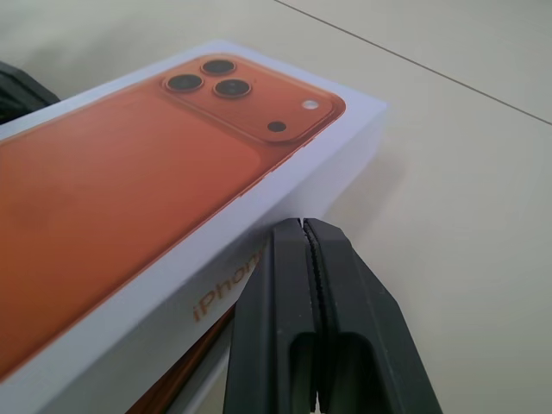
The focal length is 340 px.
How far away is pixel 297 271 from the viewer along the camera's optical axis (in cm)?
7.1

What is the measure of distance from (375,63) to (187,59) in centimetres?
13.5

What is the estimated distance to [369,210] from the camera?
154 millimetres

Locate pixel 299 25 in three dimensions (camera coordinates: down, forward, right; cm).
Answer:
(-13.4, 25.1, 2.0)

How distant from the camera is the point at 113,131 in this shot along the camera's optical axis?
11.7 cm

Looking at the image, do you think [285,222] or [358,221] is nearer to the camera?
[285,222]

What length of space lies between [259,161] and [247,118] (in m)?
0.025

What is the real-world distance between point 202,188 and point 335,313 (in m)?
0.053

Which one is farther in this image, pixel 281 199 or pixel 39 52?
pixel 39 52

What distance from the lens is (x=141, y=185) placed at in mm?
98

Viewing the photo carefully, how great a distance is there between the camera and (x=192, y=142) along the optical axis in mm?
111

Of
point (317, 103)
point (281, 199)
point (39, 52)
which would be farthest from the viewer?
point (39, 52)

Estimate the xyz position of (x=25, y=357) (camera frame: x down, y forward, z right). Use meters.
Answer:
(0.030, 0.066, -0.048)

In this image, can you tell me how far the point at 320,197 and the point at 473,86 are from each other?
17.1 centimetres

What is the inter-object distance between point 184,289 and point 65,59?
20.8cm

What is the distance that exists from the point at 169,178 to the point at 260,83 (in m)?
0.062

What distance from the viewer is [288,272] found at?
2.77 inches

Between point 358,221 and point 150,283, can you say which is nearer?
point 150,283

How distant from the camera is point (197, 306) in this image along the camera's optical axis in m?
0.085

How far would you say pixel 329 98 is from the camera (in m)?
0.130

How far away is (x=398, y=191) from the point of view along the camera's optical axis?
162 mm

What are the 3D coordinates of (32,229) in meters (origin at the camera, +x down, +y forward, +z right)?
(0.006, 0.086, -0.062)

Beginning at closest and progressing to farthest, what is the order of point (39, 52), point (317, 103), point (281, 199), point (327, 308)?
point (327, 308) → point (281, 199) → point (317, 103) → point (39, 52)
